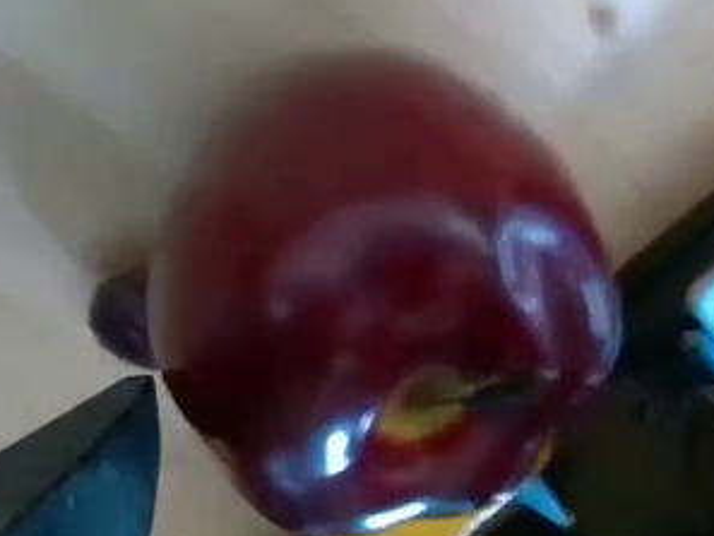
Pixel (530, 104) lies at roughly 17cm from the camera.
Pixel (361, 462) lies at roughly 10cm from the camera.
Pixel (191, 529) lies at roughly 22cm from the camera.
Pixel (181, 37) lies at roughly 15cm from the camera.
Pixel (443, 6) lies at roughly 15cm from the camera.
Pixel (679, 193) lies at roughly 18cm from the camera.
